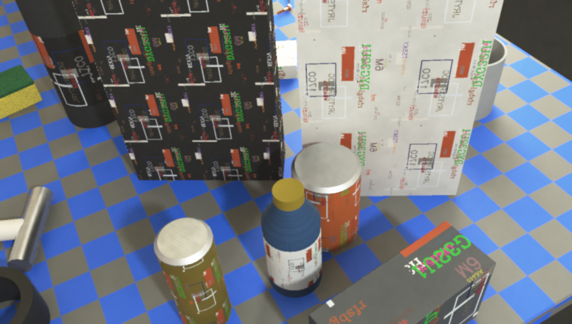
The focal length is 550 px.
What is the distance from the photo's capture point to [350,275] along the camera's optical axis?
607 millimetres

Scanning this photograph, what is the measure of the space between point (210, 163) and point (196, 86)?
0.405ft

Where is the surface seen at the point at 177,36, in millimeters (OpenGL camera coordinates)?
(-111, 129, -562)

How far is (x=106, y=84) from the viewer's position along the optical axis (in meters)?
0.61

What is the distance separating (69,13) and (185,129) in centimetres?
21.1

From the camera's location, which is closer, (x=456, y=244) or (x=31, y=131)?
(x=456, y=244)

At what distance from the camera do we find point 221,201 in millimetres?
693

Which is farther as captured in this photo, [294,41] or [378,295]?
[294,41]

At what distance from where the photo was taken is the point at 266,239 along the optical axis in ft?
1.76

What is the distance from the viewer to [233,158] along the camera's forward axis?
27.02 inches

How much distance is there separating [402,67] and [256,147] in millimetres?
212

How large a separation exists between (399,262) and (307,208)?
0.322 ft

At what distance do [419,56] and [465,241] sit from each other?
182 mm

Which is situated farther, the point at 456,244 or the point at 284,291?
the point at 284,291

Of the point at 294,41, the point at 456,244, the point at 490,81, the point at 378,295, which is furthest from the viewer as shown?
the point at 294,41

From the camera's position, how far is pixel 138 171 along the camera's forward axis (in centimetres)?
71.4

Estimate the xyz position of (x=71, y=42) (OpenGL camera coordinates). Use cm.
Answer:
(-27.6, 15.3, -70.8)

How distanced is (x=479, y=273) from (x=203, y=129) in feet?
1.14

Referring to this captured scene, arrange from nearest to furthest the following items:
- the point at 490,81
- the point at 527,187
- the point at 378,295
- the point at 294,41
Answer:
1. the point at 378,295
2. the point at 527,187
3. the point at 490,81
4. the point at 294,41

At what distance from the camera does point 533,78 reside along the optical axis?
0.83 metres

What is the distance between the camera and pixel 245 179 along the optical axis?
2.342 ft

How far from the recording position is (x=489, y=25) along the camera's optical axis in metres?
0.51

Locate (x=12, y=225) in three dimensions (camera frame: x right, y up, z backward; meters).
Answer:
(-0.326, -0.076, -0.654)
